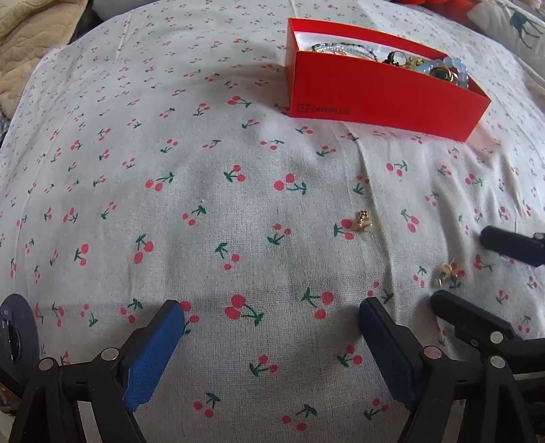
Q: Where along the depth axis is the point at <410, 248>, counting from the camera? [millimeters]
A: 127
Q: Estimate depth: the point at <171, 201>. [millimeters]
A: 139
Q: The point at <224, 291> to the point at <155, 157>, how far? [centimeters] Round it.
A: 11
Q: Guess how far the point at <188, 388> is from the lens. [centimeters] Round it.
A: 9
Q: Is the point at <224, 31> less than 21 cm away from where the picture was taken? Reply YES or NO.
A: NO
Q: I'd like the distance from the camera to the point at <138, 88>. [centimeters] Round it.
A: 21
